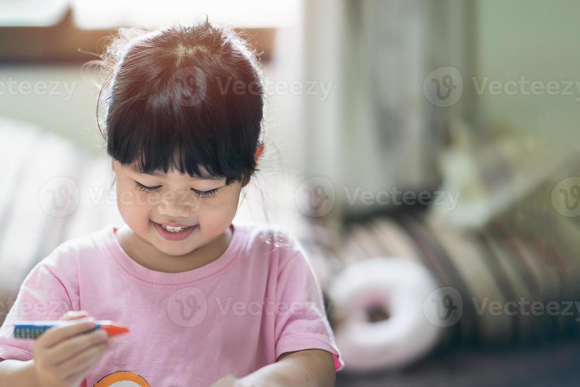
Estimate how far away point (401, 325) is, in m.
1.918
